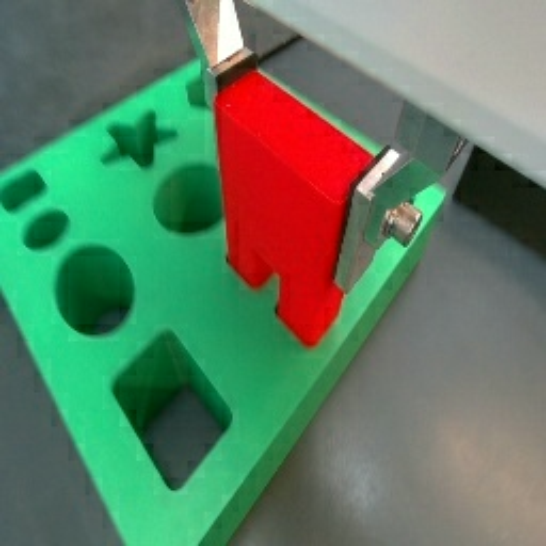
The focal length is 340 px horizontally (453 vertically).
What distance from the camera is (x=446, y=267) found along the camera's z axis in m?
0.255

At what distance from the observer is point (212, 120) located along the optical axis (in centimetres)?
26.4

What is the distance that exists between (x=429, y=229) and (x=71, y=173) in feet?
0.836

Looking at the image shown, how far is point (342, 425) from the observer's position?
0.199 meters

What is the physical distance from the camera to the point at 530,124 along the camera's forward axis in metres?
0.058

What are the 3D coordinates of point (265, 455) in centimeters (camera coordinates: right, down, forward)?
(0.0, 6.1, 15.0)

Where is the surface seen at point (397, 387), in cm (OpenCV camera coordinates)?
(8.3, 5.3, 21.0)

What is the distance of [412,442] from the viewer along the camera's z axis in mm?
194

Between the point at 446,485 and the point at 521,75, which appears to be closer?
the point at 521,75

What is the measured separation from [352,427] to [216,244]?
11.6 cm

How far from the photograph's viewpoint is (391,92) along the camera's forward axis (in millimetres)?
375

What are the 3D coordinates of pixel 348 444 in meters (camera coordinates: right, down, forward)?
(0.048, 0.074, 0.194)

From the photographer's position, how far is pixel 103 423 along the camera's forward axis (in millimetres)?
152

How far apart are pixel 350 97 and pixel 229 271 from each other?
25.7 centimetres

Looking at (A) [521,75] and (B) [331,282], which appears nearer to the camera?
(A) [521,75]

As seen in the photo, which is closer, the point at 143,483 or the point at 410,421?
the point at 143,483

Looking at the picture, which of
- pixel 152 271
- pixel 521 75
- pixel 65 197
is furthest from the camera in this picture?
pixel 65 197

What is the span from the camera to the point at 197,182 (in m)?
0.247

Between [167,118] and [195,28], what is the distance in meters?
0.149

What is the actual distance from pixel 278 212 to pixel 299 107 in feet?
0.104

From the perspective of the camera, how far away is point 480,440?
19.5cm

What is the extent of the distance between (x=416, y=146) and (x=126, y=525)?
0.479ft

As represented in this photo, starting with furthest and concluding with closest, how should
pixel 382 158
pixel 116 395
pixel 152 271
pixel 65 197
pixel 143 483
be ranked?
pixel 65 197, pixel 152 271, pixel 116 395, pixel 143 483, pixel 382 158
